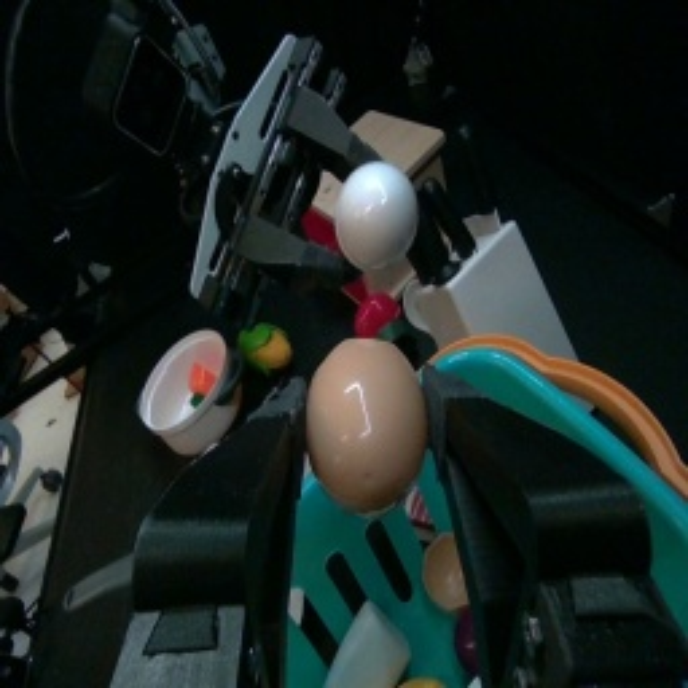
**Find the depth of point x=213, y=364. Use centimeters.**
roughly 51.9 cm

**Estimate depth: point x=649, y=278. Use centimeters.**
roughly 40.2 cm

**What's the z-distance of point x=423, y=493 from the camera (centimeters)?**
roughly 31.5 cm

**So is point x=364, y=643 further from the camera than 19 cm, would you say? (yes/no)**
yes

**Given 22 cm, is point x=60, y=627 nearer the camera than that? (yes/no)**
no

